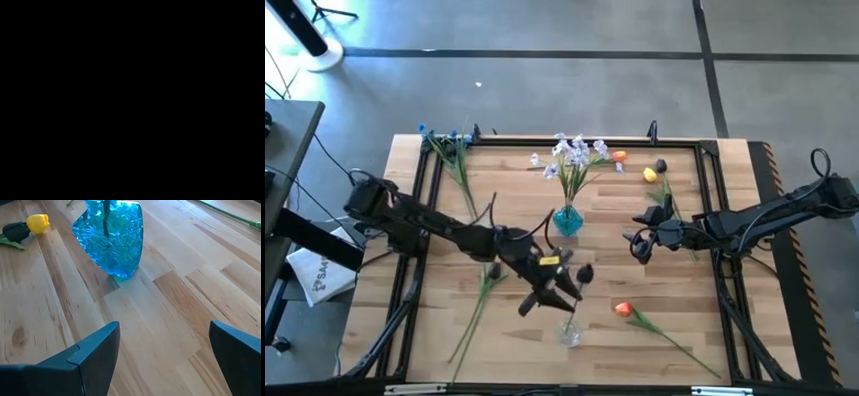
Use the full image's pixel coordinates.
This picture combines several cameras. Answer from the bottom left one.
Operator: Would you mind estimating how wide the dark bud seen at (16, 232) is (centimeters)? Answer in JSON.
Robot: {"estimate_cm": 4.4}
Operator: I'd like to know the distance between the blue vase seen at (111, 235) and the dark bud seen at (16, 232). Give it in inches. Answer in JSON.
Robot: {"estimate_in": 10.4}
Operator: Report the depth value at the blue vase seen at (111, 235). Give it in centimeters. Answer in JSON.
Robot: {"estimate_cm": 20.5}
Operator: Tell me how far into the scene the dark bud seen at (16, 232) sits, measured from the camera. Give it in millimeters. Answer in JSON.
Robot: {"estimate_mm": 342}
